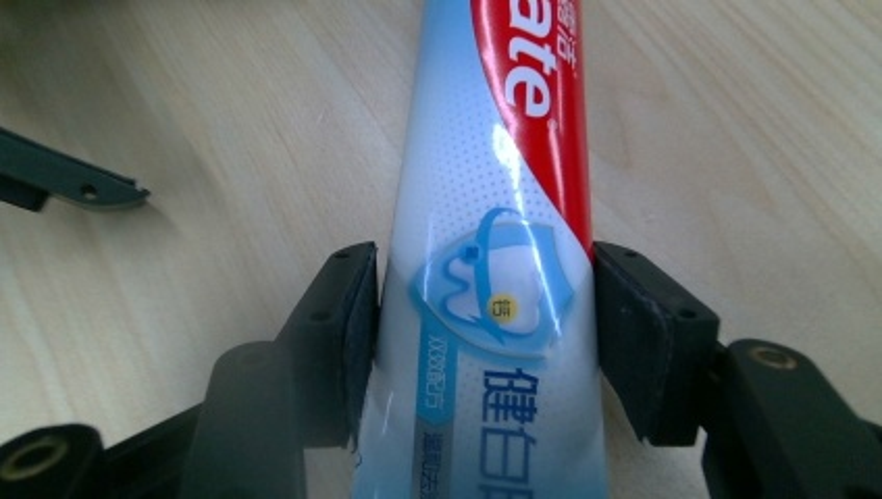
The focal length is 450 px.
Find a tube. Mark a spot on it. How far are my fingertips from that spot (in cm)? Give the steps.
Where the fingertips would meet: pixel (475, 275), depth ≈ 11.2 cm
Tube: pixel (489, 208), depth ≈ 8.1 cm
Ahead = object depth − fingertip depth = 8.1 − 11.2 = -3.1 cm
Right of the fingertips ≈ 0.0 cm
Down from the fingertips ≈ -1.4 cm
Distance = √(ahead² + right² + down²) = √((-3.1)² + 0.0² + (-1.4)²) = 3.4 cm
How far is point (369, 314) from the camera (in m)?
0.085
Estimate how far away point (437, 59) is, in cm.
9.0
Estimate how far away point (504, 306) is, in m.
0.077
